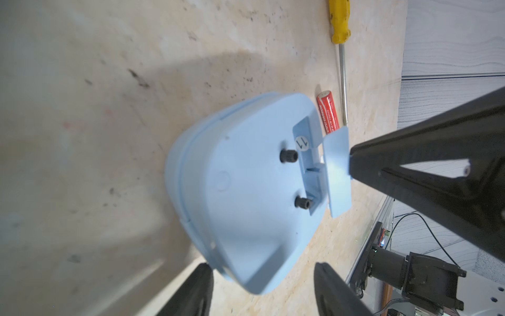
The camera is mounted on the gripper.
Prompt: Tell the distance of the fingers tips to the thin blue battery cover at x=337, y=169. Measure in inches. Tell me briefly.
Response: About 2.5 in from the thin blue battery cover.

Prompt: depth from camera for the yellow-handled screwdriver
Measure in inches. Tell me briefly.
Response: That's 6.4 in.

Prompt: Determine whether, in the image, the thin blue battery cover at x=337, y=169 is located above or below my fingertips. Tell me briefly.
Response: The thin blue battery cover at x=337, y=169 appears above the fingertips in the image.

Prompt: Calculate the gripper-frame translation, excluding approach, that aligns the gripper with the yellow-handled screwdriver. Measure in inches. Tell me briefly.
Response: Roughly 3.0 in to the right and 5.0 in up.

